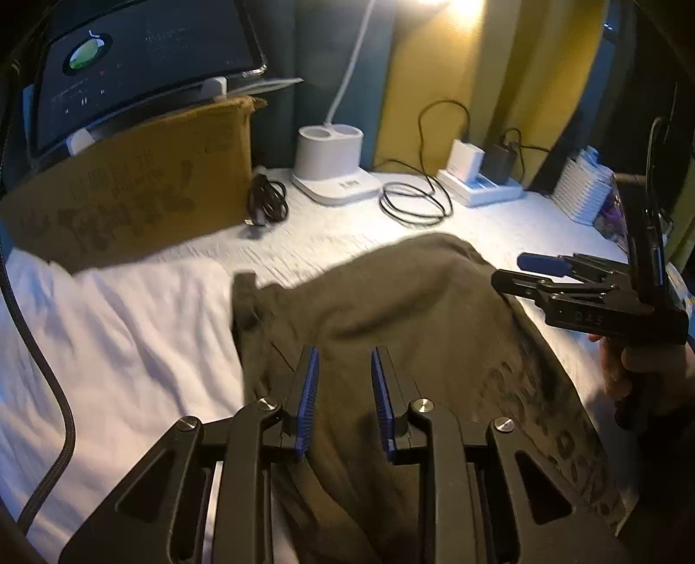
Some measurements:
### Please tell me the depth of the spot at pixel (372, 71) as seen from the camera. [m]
0.248 meters.

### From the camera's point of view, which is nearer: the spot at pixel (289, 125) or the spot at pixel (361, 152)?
The spot at pixel (289, 125).

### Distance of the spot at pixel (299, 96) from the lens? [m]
0.267 meters.

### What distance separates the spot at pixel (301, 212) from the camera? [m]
0.286 meters.

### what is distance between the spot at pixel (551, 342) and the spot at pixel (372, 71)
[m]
0.367 meters.

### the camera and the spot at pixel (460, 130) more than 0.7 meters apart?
No.

